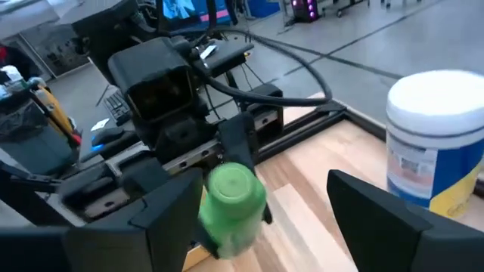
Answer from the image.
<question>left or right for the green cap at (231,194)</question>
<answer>left</answer>
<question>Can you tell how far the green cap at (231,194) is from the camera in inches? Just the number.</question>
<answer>4</answer>
